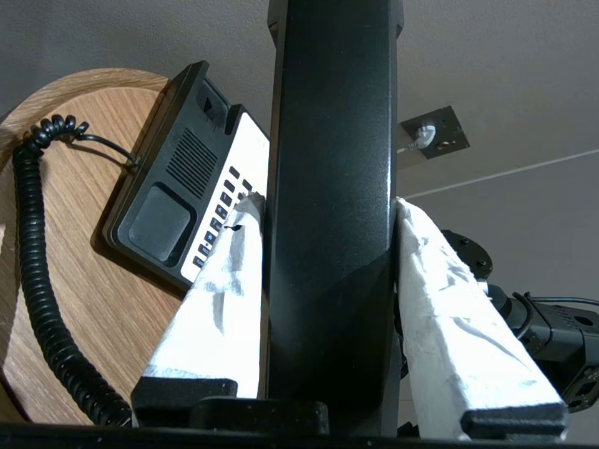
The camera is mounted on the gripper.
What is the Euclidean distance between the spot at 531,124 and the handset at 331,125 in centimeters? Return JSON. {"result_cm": 76.0}
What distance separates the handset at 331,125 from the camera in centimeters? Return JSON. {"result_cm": 10.5}
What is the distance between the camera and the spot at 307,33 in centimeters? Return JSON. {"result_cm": 10.9}
